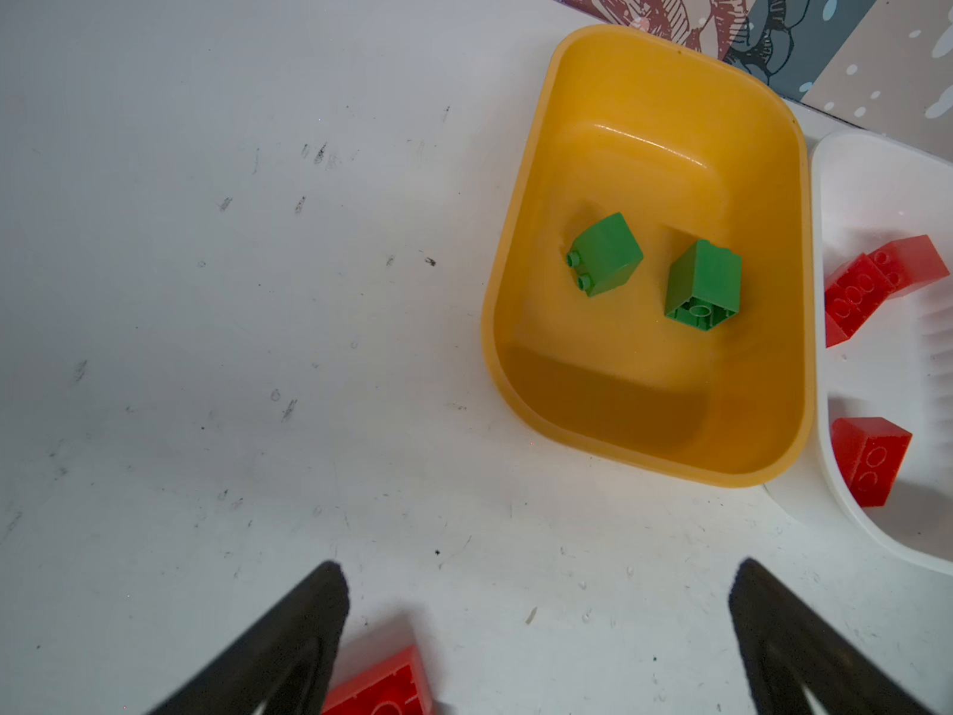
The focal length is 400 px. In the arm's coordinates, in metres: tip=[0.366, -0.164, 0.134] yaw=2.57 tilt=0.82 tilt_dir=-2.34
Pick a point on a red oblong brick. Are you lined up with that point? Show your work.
Red oblong brick: at (382, 688)
Spot straight below the gripper: (483, 537)
Gap right in the image ~ -0.041 m
Gap up in the image ~ -0.051 m
Image right, in the arm's axes = (cos(yaw), sin(yaw)) = (cos(2.57), sin(2.57)) = (-0.841, 0.541)
Image up, in the arm's axes = (-sin(yaw), cos(yaw)) = (-0.541, -0.841)
Move = gap right * image right + gap up * image up = -0.041 * (-0.841, 0.541) + (-0.051) * (-0.541, -0.841) = (0.062, 0.021) m
Goal = tip + move = (0.366, -0.164) + (0.062, 0.021) = (0.428, -0.143) m
Length of the move = sqrt(0.062**2 + 0.021**2) = 0.065 m
Lined up (within 0.02 m)? 0.065 >= 0.02, so no
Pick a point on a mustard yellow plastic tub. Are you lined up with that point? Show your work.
Mustard yellow plastic tub: at (647, 154)
Spot straight below the gripper: (483, 537)
Gap right in the image ~ 0.113 m
Gap up in the image ~ 0.244 m
Image right, in the arm's axes = (cos(yaw), sin(yaw)) = (cos(2.57), sin(2.57)) = (-0.841, 0.541)
Image up, in the arm's axes = (-sin(yaw), cos(yaw)) = (-0.541, -0.841)
Move = gap right * image right + gap up * image up = 0.113 * (-0.841, 0.541) + 0.244 * (-0.541, -0.841) = (-0.227, -0.144) m
Goal = tip + move = (0.366, -0.164) + (-0.227, -0.144) = (0.139, -0.308) m
Length of the move = sqrt((-0.227)**2 + (-0.144)**2) = 0.269 m
Lined up (within 0.02 m)? 0.269 >= 0.02, so no
